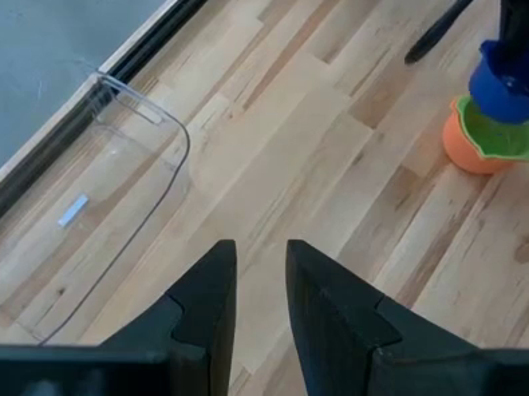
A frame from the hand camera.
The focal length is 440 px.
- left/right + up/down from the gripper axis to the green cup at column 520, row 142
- 27.7 cm right and 4.9 cm down
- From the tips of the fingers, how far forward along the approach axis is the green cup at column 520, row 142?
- Approx. 31.6 cm
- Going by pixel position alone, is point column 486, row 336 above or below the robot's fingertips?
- Below
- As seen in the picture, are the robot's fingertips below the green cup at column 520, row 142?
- Yes
